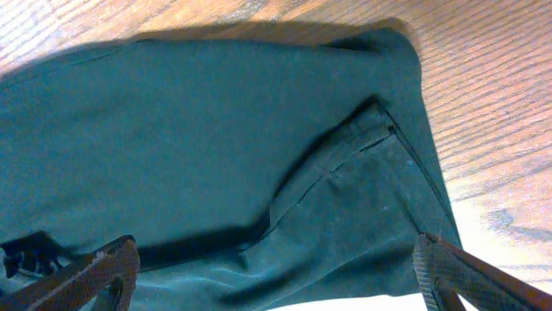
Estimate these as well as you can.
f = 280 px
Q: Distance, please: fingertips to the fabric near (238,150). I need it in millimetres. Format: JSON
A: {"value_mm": 144}
